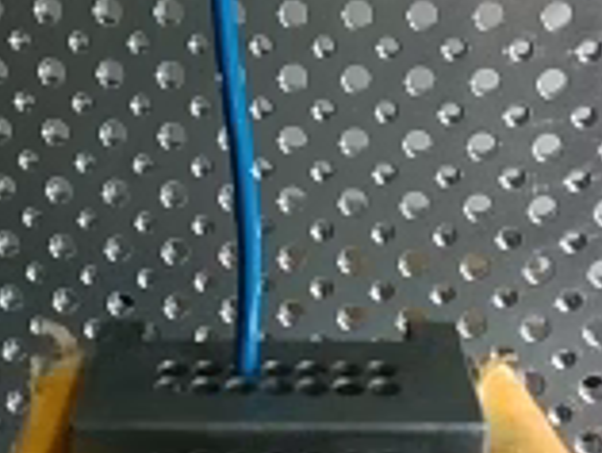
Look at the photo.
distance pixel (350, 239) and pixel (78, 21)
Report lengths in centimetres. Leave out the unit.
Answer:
11.3
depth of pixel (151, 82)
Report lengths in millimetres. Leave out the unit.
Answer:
373
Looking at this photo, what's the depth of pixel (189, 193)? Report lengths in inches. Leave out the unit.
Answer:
15.1
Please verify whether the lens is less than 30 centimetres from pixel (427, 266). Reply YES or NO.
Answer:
NO
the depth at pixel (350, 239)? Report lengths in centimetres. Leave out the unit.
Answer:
38.0
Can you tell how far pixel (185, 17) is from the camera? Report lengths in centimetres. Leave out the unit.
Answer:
36.6
